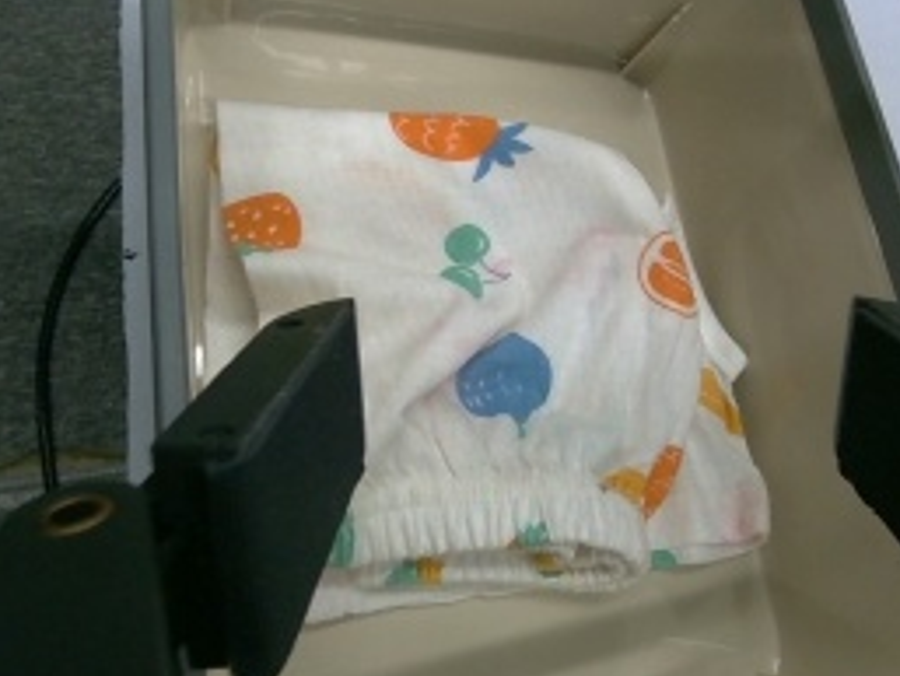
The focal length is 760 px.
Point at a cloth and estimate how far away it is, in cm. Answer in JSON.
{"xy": [502, 366], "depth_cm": 21.6}
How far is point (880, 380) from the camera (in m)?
0.091
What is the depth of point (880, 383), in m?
0.092
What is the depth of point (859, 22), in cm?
40.5
